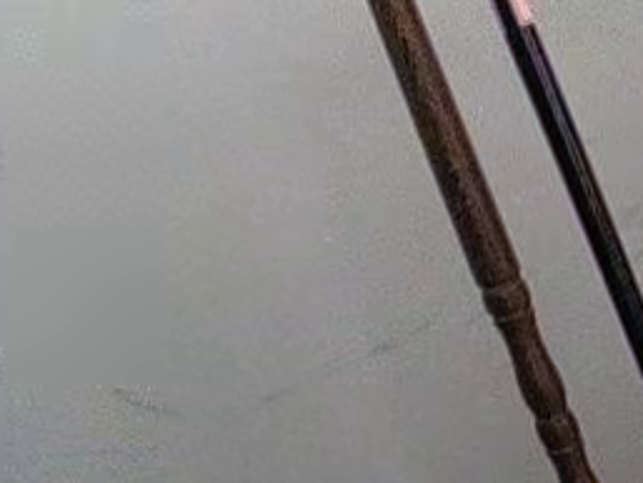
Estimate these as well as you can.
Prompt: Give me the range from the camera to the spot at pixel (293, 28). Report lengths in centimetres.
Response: 39.7cm

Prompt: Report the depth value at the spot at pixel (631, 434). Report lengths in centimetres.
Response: 44.1cm

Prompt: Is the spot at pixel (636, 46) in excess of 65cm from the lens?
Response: nope

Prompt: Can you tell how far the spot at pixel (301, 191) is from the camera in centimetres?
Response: 40.4cm

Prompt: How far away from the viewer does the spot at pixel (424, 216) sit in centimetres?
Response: 41.4cm

